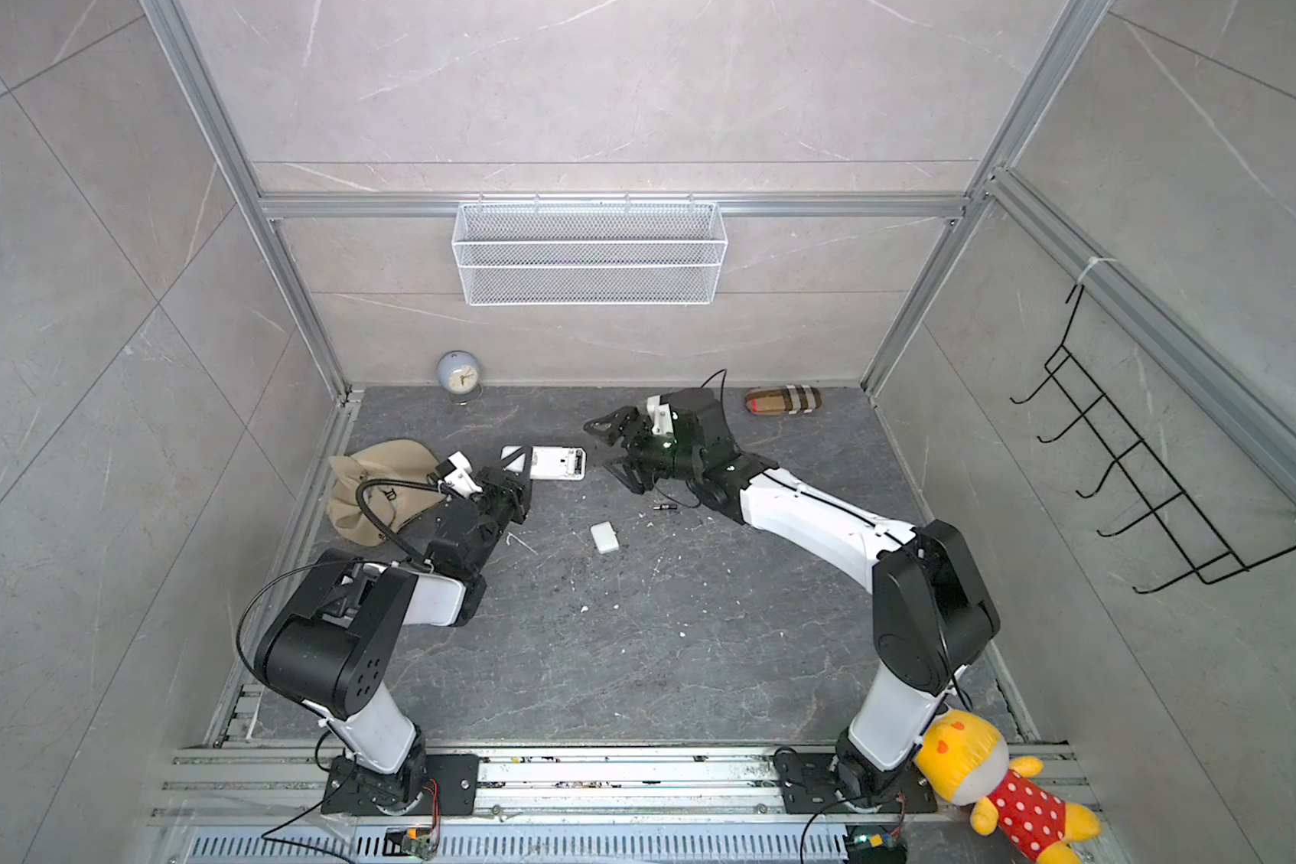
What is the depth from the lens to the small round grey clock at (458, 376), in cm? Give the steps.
Physical size ≈ 12.3 cm
Edge pixels: (458, 347), (458, 404)
Apparent size = 404 - 347 = 57 px
Focal length ≈ 560 px
Distance = focal length × physical size / apparent size = 560 × 12.3 / 57 = 120.8 cm
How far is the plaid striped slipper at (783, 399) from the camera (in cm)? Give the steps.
Physical size ≈ 16.0 cm
Edge pixels: (744, 399), (822, 399)
Apparent size = 822 - 744 = 78 px
Distance = focal length × physical size / apparent size = 560 × 16.0 / 78 = 114.9 cm
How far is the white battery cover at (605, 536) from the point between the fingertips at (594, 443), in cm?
21.3
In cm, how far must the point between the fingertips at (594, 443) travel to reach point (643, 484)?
10.4
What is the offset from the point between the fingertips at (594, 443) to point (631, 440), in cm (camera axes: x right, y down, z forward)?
4.8, -0.6, -10.0
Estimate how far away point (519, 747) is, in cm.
79.7
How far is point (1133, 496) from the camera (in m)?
0.676
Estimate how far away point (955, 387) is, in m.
1.018
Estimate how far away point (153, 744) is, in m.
0.745
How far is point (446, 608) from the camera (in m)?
0.669
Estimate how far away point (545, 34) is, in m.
0.755
